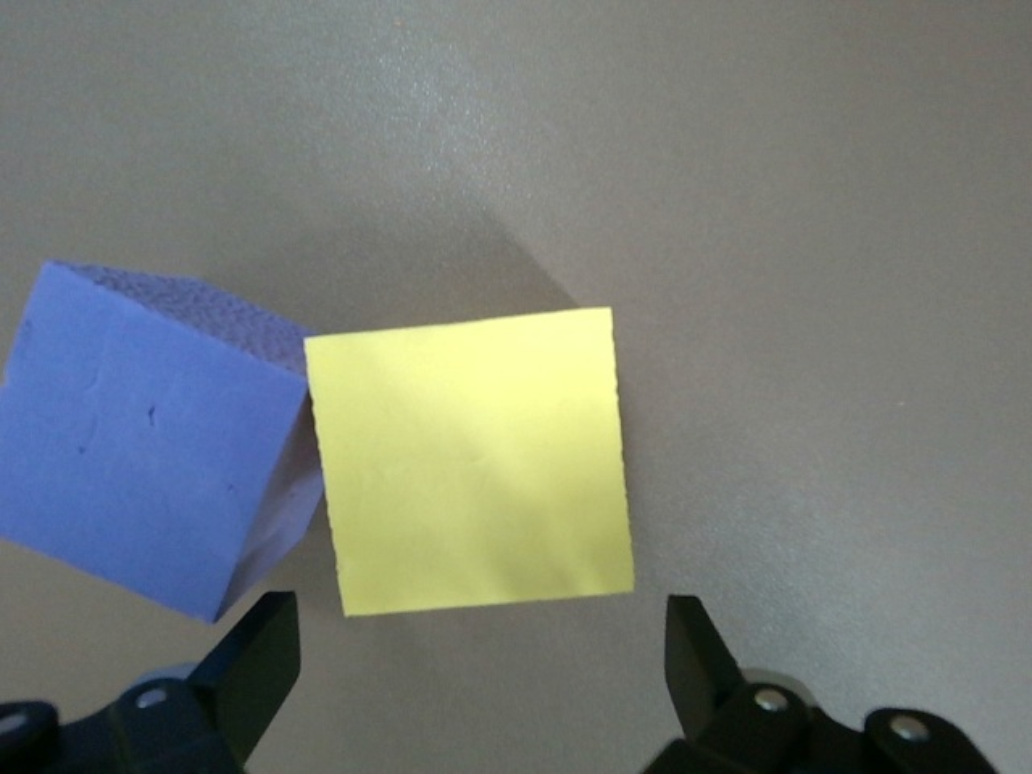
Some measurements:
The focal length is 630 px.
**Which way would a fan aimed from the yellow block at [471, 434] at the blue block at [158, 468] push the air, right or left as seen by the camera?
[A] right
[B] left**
[B]

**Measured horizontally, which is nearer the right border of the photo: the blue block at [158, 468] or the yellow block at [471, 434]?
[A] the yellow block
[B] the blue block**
[A]

